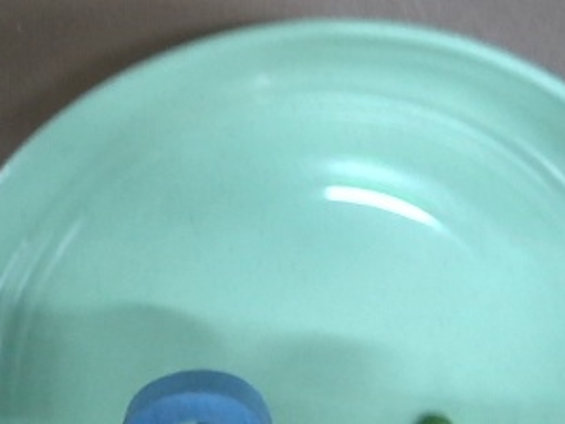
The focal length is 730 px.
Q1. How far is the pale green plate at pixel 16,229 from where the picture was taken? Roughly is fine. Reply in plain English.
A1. Relative to the camera, the pale green plate at pixel 16,229 sits at a depth of 163 millimetres.

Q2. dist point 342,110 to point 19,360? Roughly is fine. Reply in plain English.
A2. The 3D distance between point 342,110 and point 19,360 comes to 99 millimetres.

